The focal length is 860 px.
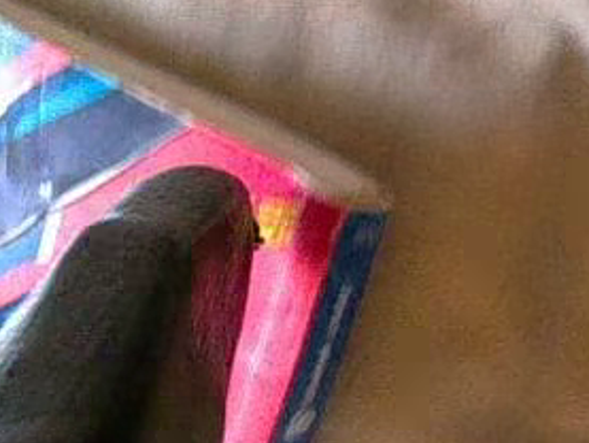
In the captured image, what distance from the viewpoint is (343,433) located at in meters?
0.14

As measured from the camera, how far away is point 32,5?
5.92 inches

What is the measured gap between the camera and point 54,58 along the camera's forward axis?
0.439ft

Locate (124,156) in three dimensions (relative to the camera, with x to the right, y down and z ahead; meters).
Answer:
(-0.024, -0.009, 0.129)

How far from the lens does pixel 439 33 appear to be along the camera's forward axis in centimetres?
12.5

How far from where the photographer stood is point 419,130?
0.418 ft

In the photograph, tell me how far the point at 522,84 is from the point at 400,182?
0.077ft

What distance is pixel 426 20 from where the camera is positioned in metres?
0.13

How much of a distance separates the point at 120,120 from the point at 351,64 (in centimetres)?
3.5

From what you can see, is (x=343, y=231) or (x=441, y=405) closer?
(x=343, y=231)

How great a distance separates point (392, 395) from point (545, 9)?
0.07m

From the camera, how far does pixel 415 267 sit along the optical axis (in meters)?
0.13

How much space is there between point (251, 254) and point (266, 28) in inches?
1.59

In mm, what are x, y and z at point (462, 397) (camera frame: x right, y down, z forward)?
(27, 29, 137)

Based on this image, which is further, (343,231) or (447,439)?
(447,439)

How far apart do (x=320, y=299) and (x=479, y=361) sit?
3.3 centimetres

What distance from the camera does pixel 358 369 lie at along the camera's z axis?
0.448 ft

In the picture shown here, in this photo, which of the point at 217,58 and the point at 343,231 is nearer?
the point at 343,231

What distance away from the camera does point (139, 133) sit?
0.417ft

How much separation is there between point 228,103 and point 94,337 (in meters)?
0.07

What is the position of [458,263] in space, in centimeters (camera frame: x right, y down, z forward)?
(2.5, 0.6, 13.0)
